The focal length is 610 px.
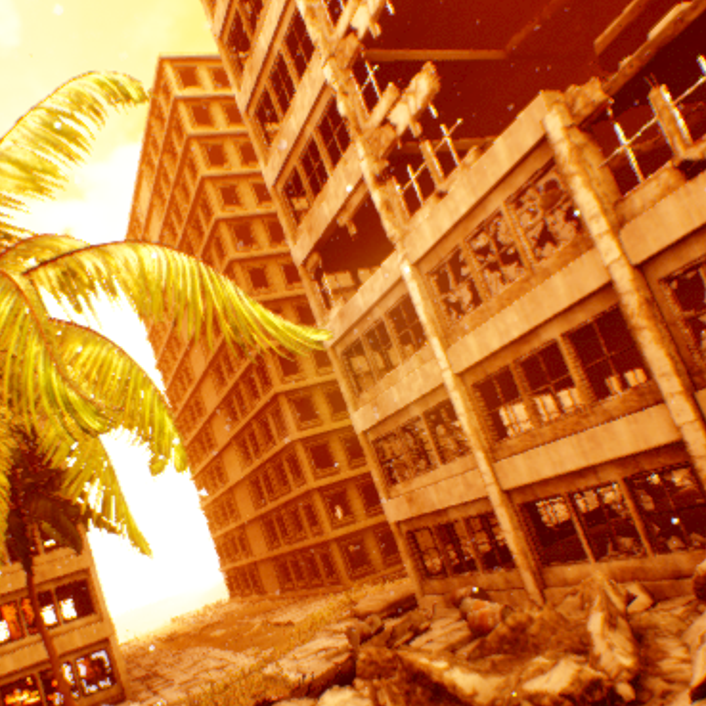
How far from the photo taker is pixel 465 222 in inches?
584

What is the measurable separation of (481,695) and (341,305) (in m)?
13.8

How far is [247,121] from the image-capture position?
22.6m

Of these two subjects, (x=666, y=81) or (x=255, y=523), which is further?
(x=255, y=523)

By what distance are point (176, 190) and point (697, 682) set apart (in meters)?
45.1

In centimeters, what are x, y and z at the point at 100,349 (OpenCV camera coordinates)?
(-239, -4, 558)

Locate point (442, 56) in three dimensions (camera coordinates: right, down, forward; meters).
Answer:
(2.43, -8.52, 20.35)

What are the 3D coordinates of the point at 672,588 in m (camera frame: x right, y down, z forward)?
(5.76, 4.36, 11.62)

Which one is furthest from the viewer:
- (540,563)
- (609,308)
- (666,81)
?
(540,563)

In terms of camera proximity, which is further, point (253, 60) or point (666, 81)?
point (253, 60)

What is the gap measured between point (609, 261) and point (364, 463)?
90.7 ft

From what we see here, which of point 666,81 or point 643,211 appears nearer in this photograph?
point 643,211

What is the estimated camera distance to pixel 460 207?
48.4 ft

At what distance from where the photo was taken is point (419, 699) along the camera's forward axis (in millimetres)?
7682

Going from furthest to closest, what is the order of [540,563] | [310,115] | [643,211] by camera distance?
[310,115] > [540,563] > [643,211]

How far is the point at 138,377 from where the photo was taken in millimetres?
5574

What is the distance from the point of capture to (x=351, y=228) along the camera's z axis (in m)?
18.7

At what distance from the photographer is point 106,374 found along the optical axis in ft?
19.3

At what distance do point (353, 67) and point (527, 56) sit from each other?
6.25 meters

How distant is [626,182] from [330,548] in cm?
2474

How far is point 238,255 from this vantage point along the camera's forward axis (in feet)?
129

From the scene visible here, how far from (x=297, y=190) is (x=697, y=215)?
1418 cm

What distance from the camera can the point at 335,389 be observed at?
1536 inches
